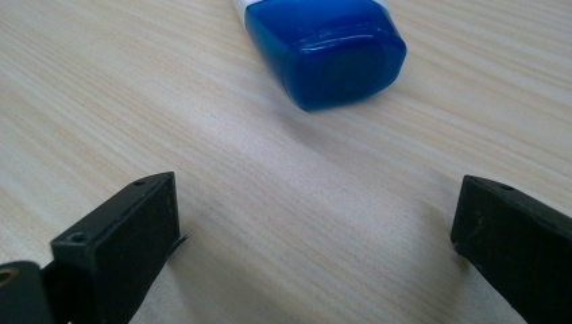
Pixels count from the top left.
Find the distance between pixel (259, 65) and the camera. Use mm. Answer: 132 millimeters
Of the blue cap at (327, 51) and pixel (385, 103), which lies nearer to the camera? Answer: The blue cap at (327, 51)
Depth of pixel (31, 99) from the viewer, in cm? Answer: 12.3 centimeters
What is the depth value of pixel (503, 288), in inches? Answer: 2.6 inches
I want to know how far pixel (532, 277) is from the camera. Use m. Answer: 0.060 meters
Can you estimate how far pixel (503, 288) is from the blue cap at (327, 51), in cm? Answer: 8.0 centimeters
